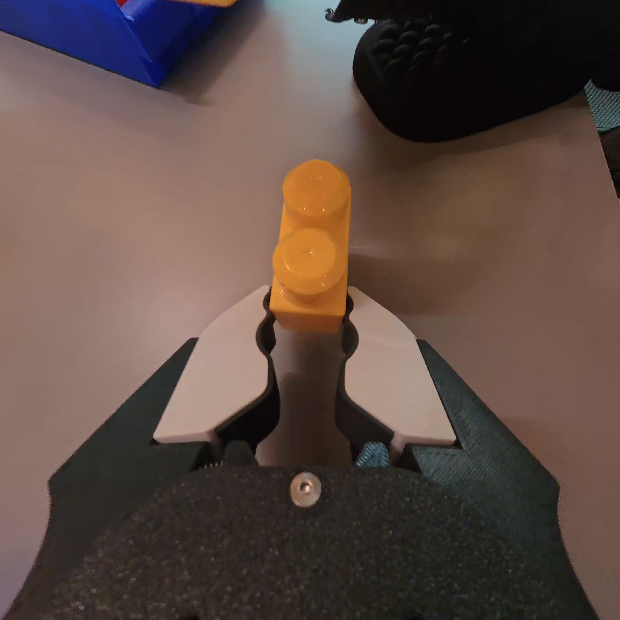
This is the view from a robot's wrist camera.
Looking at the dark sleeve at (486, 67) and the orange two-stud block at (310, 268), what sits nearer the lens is the orange two-stud block.
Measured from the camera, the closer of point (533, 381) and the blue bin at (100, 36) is point (533, 381).
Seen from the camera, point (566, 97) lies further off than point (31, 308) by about 31 mm.
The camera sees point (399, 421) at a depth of 65 mm.
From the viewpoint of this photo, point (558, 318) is 165 mm away.
